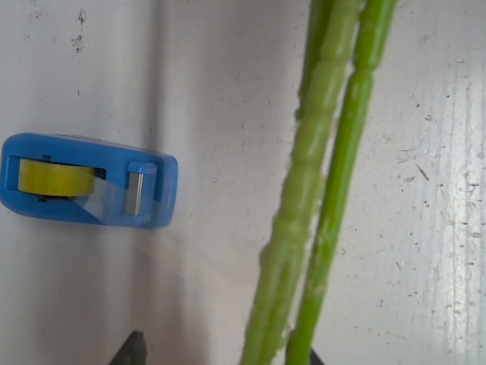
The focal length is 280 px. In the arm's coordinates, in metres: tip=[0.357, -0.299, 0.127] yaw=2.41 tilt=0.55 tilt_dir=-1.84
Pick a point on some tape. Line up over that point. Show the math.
Tape: at (55, 181)
Going straight down, the gripper lands at: (254, 260)
Gap right in the picture ≈ -0.116 m
Gap up in the picture ≈ 0.053 m
Picture right, in the arm's axes = (cos(yaw), sin(yaw)) = (cos(2.41), sin(2.41)) = (-0.744, 0.668)
Picture up, in the arm's axes = (-sin(yaw), cos(yaw)) = (-0.668, -0.744)
Move = gap right · picture right + gap up · picture up = -0.116 · (-0.744, 0.668) + 0.053 · (-0.668, -0.744) = (0.051, -0.117) m
Goal = tip + move = (0.357, -0.299) + (0.051, -0.117) = (0.408, -0.416) m
Distance to move = √(0.051² + (-0.117)²) = 0.128 m
Lined up before the move (within 0.02 m)? 0.128 ≥ 0.02, so no
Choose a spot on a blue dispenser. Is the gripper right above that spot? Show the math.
Blue dispenser: at (90, 180)
Going straight down, the gripper lands at: (254, 260)
Gap right in the picture ≈ -0.105 m
Gap up in the picture ≈ 0.054 m
Picture right, in the arm's axes = (cos(yaw), sin(yaw)) = (cos(2.41), sin(2.41)) = (-0.744, 0.668)
Picture up, in the arm's axes = (-sin(yaw), cos(yaw)) = (-0.668, -0.744)
Move = gap right · picture right + gap up · picture up = -0.105 · (-0.744, 0.668) + 0.054 · (-0.668, -0.744) = (0.042, -0.110) m
Goal = tip + move = (0.357, -0.299) + (0.042, -0.110) = (0.399, -0.409) m
Distance to move = √(0.042² + (-0.110)²) = 0.118 m
Lined up (within 0.02 m)? 0.118 ≥ 0.02, so no
